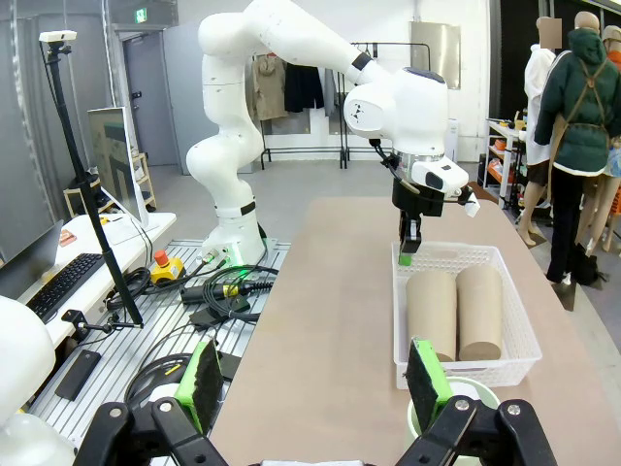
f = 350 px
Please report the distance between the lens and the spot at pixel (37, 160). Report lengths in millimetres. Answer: approx. 2243 millimetres
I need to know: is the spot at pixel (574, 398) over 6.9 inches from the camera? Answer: yes
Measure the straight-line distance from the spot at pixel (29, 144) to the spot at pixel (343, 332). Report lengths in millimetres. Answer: approx. 2965 millimetres
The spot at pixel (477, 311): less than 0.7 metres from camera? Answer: yes
